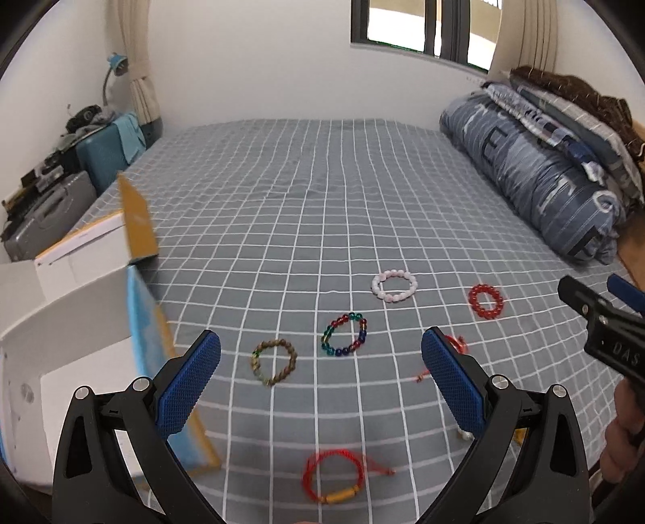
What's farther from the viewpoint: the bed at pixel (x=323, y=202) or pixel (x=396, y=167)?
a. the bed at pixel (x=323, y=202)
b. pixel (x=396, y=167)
b.
